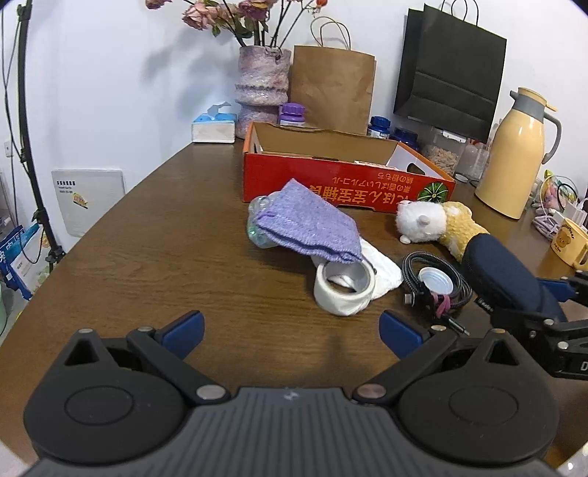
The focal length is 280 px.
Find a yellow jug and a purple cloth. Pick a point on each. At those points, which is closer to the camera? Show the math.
Yellow jug: at (517, 149), depth ≈ 43.0 cm
Purple cloth: at (301, 221), depth ≈ 24.7 cm
Compare the depths: 24.7 < 43.0
Closer: purple cloth
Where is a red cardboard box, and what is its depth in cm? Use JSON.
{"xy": [350, 169], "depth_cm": 35.0}
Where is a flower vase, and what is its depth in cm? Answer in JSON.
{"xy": [264, 66], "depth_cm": 52.5}
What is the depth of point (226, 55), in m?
0.61
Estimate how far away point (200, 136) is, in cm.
58.7
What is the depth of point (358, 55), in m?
0.54
